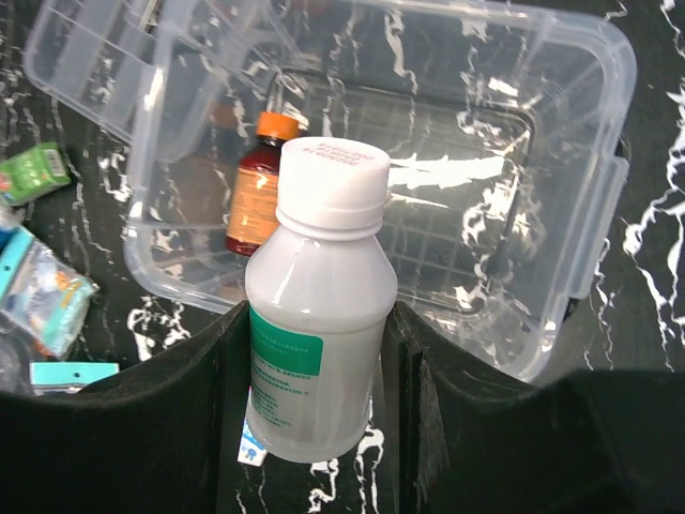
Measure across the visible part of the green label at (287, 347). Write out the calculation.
Actual size ≈ 2.3 cm
Edge pixels: (251, 332), (320, 362)
Apparent size = sqrt((320 - 251)^2 + (362 - 332)^2) = 75 px
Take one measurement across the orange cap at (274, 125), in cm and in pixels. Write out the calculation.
Actual size ≈ 2.8 cm
Edge pixels: (258, 122), (299, 130)
Apparent size = sqrt((299 - 258)^2 + (130 - 122)^2) = 42 px
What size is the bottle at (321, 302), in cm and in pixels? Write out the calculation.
Actual size ≈ 10.4 cm
Edge pixels: (321, 137), (321, 459)
Apparent size = 459 - 137 = 322 px
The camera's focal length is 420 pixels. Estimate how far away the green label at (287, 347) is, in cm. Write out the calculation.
Distance = focal length * actual size / apparent size = 420 * 2.3 / 75 = 12.9 cm
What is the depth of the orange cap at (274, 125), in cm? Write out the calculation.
Distance = focal length * actual size / apparent size = 420 * 2.8 / 42 = 28.0 cm
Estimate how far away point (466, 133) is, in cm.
29.7
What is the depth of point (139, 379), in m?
0.08
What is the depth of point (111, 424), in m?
0.05
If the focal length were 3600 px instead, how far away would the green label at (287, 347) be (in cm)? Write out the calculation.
Distance = focal length * actual size / apparent size = 3600 * 2.3 / 75 = 110.4 cm
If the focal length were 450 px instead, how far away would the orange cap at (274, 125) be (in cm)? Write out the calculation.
Distance = focal length * actual size / apparent size = 450 * 2.8 / 42 = 30.0 cm
